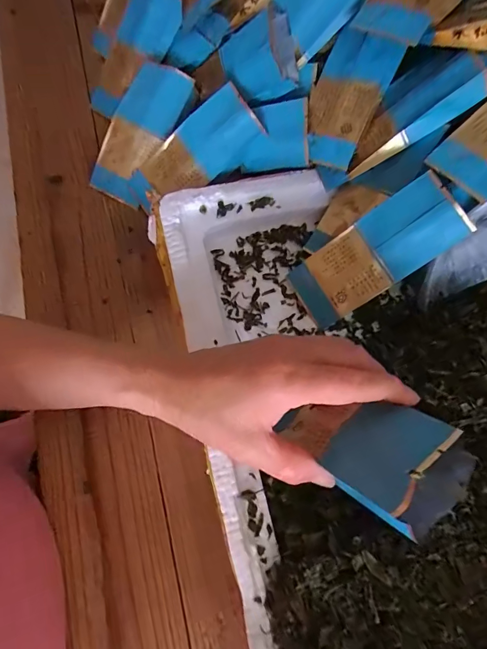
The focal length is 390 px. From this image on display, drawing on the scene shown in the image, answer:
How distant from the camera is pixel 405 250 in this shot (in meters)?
0.280

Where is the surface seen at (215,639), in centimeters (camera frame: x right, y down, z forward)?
(-1.9, 21.2, 26.3)

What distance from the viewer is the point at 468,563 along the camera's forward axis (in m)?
0.226

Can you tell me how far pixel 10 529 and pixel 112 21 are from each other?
1.631 feet

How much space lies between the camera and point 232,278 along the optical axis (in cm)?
33.0

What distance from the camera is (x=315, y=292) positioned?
0.325 m

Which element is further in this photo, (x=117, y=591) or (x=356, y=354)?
(x=117, y=591)

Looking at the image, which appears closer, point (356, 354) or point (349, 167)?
point (356, 354)

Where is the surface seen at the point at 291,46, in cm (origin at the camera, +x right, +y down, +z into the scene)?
(4.0, -23.1, 32.5)

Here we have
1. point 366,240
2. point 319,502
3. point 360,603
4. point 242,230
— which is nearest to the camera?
point 360,603

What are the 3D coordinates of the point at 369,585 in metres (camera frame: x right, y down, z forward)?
(0.067, 0.139, 0.209)

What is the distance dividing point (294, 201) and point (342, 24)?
0.471 feet

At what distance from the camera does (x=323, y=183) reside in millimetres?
341

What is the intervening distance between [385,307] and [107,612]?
1.011ft

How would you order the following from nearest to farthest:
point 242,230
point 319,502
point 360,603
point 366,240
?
point 360,603 < point 319,502 < point 366,240 < point 242,230

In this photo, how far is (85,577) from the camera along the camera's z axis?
0.897 ft

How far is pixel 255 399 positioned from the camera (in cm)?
20.9

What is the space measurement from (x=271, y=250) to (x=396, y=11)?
0.656ft

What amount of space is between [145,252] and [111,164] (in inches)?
3.56

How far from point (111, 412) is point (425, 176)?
11.11 inches

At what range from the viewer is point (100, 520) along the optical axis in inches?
11.24

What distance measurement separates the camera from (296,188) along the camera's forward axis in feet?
1.107

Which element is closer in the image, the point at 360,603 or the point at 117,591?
the point at 360,603
